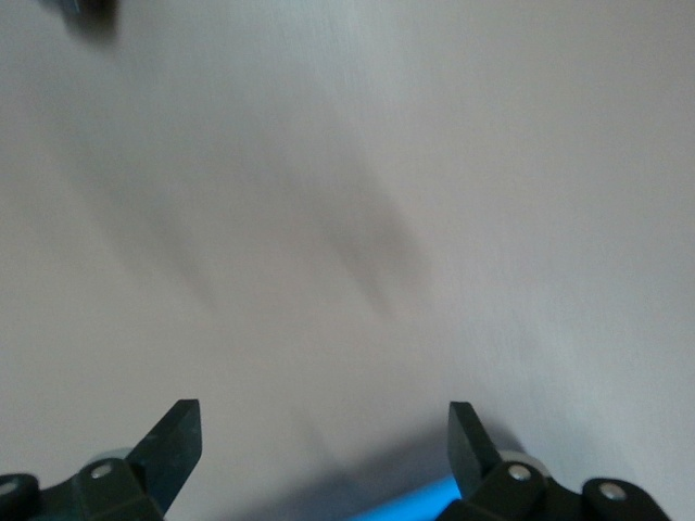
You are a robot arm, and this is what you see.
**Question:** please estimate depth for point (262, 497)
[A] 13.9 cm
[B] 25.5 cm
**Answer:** B

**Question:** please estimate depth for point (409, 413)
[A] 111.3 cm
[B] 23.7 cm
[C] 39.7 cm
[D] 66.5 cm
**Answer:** B

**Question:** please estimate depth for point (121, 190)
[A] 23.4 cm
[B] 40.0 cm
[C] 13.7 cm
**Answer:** A

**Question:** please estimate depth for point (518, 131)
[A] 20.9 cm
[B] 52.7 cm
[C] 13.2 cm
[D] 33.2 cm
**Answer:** A

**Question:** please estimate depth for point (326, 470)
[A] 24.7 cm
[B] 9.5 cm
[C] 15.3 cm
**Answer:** A

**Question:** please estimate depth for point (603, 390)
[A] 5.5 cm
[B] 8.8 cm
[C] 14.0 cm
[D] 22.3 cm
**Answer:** D

